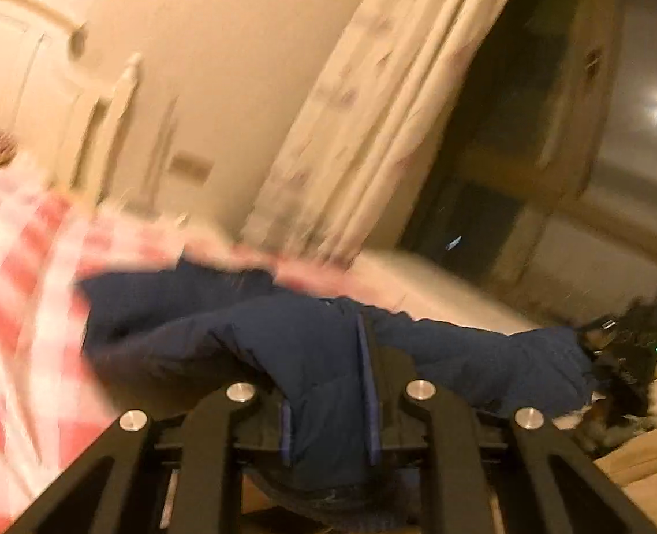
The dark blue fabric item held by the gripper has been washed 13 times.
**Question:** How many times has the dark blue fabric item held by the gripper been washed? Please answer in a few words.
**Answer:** 13 times

**Question:** Is the pale curtain at (391, 85) more than 270cm from where the picture was taken? Reply YES or NO.
**Answer:** NO

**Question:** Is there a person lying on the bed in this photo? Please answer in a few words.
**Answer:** No, there is not.

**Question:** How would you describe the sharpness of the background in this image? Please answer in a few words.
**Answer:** Somewhat blurred.

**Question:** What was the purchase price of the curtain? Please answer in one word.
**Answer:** Unknown

